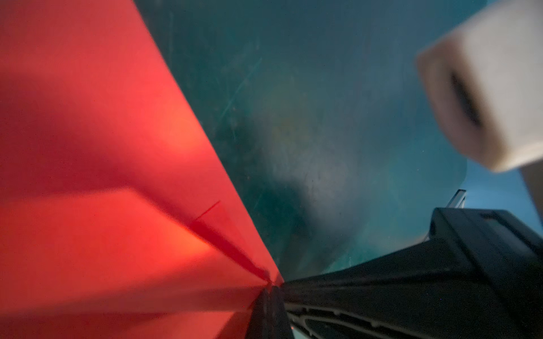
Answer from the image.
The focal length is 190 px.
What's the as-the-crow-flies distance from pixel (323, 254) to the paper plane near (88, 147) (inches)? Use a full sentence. Measured in 3D, the distance from pixel (323, 254) to the paper plane near (88, 147) is 4.9 in.
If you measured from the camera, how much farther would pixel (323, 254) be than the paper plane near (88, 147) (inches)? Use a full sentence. Compared with the paper plane near (88, 147), pixel (323, 254) is farther from the lens by 3.0 in.
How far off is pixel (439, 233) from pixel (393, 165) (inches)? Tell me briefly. Straight-line distance, pixel (393, 165) to pixel (439, 233): 3.3 in.
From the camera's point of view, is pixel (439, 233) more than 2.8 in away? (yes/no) yes
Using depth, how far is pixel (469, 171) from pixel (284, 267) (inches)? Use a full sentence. The Euclidean distance from pixel (469, 171) to pixel (284, 267) measures 18.2 in.
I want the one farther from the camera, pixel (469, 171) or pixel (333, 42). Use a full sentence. Seen from the camera, of pixel (469, 171) and pixel (333, 42) the further one is pixel (469, 171).
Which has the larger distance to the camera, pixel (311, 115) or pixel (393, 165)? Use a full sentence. Of pixel (311, 115) and pixel (393, 165), the one sitting further away is pixel (393, 165).
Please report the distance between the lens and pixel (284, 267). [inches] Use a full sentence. The estimated depth of pixel (284, 267) from the camera is 4.1 in.
